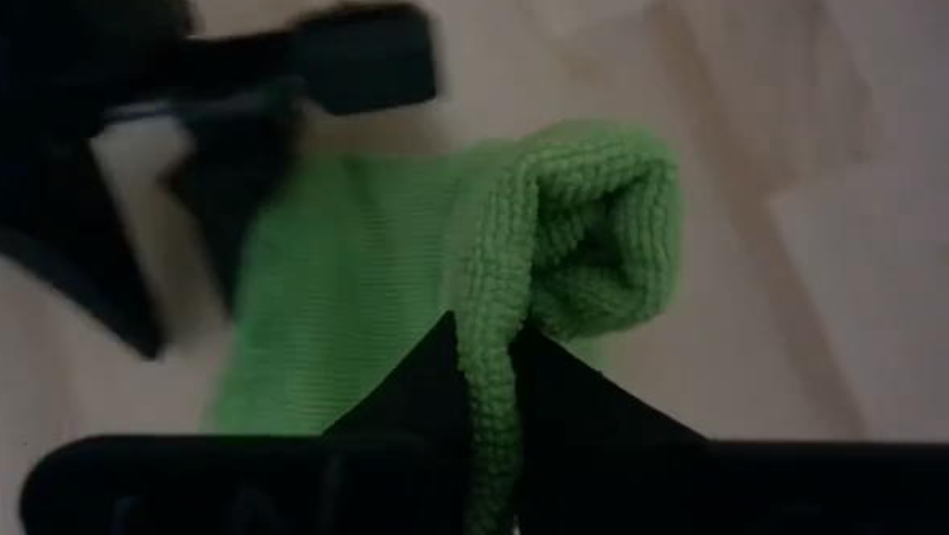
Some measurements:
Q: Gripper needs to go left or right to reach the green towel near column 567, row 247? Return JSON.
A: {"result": "right"}
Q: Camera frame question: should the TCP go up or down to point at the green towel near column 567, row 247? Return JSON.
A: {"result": "up"}
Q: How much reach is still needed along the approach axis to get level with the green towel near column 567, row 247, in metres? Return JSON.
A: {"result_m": 0.011}
